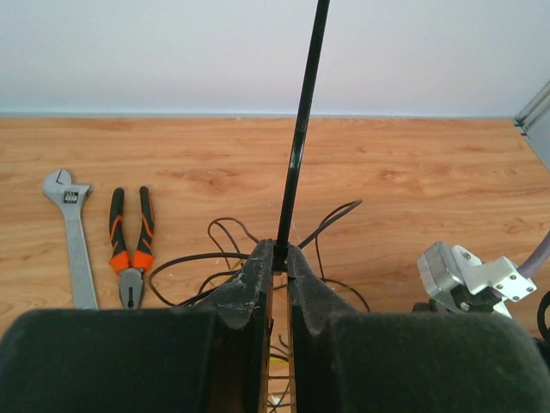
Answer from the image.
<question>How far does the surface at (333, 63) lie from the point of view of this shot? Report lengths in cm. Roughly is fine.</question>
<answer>61 cm</answer>
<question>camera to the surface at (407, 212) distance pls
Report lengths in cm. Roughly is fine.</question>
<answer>57 cm</answer>
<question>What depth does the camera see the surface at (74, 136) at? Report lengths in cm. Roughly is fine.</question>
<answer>56 cm</answer>
